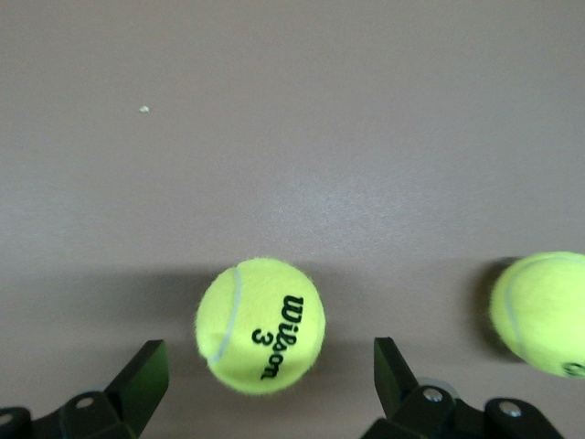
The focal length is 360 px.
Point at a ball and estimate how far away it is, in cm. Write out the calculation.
Position in the image: (260, 324)
Edges: (200, 355), (320, 299)
Span in the image = √((320 - 200)² + (355 - 299)²) = 132 px
Physical span ≈ 6.5 cm
Depth = focal length · physical span / span in the image = 360 · 6.5 / 132 = 17.7 cm
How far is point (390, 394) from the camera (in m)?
0.125
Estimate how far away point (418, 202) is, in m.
0.228
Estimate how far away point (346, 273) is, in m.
0.222
